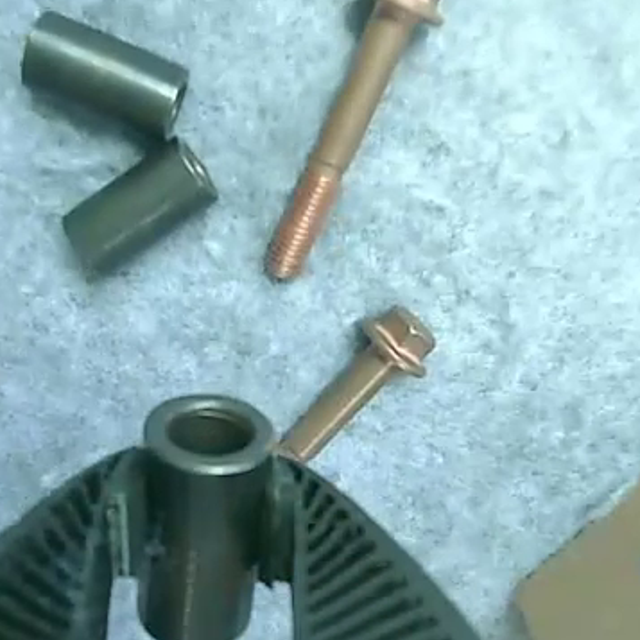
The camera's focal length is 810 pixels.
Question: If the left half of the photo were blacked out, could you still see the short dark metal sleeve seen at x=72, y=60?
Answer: No

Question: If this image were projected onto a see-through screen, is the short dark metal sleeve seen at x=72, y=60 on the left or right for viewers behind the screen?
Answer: Right

